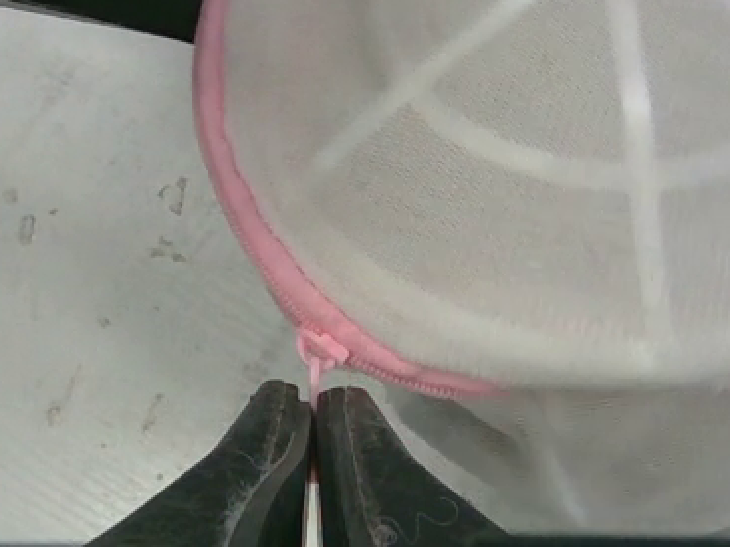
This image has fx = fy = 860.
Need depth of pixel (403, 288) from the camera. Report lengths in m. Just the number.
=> 0.154
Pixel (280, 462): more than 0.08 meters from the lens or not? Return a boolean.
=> True
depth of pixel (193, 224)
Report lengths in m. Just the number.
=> 0.307
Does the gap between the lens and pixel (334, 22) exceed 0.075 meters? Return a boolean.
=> True
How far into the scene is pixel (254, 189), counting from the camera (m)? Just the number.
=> 0.157
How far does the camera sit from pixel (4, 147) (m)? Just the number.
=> 0.333
